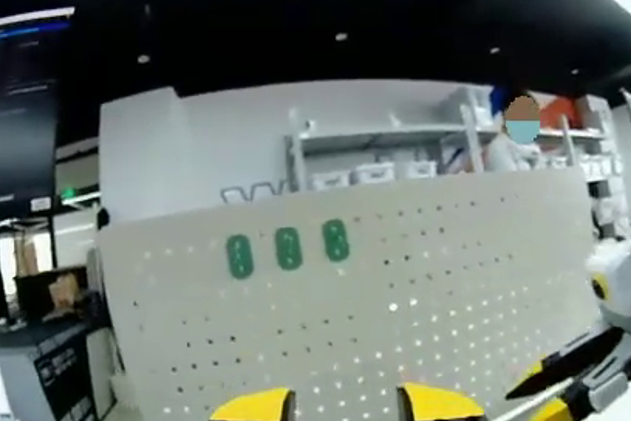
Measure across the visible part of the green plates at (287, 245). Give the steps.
Real span ≈ 4.5 cm
Edges: (286, 227), (290, 270)
Apparent span = √((290 − 286)² + (270 − 227)²) = 43 px
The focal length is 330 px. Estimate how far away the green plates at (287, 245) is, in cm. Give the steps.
Depth = focal length × real span ÷ apparent span = 330 × 4.5 ÷ 43 = 34.5 cm
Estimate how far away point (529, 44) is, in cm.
251.0
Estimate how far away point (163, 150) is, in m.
2.480
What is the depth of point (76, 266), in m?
2.243
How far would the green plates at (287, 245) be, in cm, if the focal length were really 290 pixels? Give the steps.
Depth = focal length × real span ÷ apparent span = 290 × 4.5 ÷ 43 = 30.3 cm
